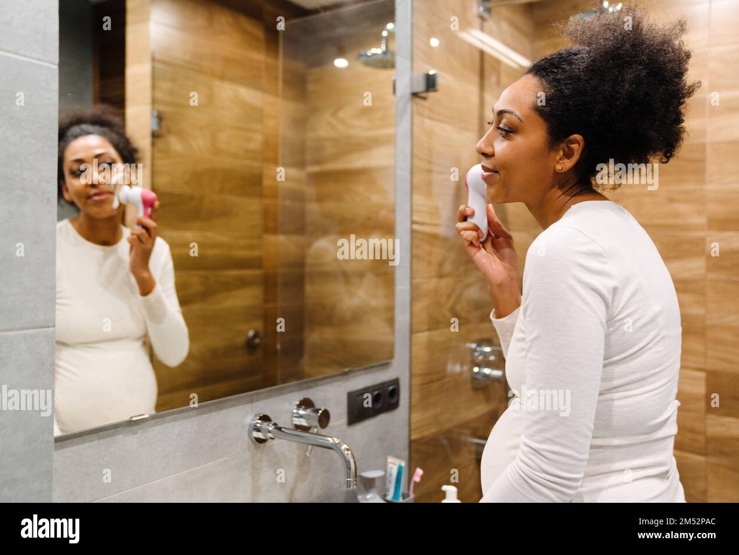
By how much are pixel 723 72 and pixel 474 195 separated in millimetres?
664

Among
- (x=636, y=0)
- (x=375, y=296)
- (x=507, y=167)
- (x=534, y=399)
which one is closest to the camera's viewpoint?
(x=534, y=399)

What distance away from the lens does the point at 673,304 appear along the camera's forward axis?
80 centimetres

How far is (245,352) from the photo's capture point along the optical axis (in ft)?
4.02

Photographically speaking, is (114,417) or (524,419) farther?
(114,417)

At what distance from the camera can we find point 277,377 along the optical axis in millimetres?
1280

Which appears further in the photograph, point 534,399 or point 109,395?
point 109,395

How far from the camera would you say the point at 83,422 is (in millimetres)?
925

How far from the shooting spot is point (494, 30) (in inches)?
62.1

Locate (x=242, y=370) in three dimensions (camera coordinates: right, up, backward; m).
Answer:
(-0.25, -0.18, -1.21)

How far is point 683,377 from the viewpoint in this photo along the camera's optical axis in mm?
1410

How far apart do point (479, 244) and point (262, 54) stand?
58 centimetres

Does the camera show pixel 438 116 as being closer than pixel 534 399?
No

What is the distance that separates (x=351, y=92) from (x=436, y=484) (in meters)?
1.03

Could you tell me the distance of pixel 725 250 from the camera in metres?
1.36

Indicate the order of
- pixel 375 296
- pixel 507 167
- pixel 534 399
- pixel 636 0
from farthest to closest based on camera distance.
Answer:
pixel 375 296
pixel 636 0
pixel 507 167
pixel 534 399

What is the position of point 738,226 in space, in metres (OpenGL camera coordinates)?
(0.80, 0.11, -1.34)

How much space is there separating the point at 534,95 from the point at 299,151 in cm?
64

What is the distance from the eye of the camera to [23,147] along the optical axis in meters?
0.81

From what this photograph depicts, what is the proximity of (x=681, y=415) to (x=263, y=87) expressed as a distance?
1.17 meters

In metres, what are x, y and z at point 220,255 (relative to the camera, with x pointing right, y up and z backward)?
(-0.28, 0.04, -1.17)

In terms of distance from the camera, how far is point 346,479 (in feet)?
3.78

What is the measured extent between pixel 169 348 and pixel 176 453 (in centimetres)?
18
